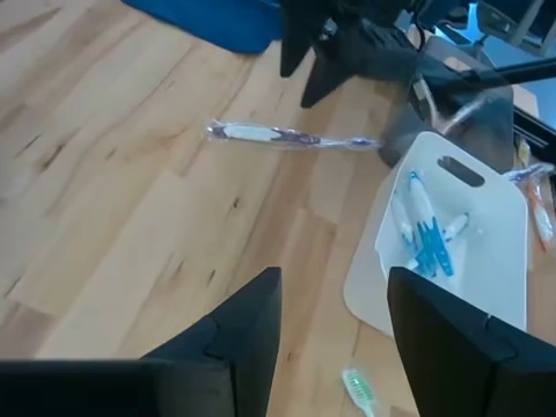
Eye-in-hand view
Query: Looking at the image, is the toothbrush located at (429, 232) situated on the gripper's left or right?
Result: Right.
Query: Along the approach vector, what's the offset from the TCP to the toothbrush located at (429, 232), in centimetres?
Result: 25.4 cm.
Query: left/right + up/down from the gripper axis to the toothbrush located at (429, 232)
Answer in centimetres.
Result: Right by 11.3 cm and down by 9.4 cm.
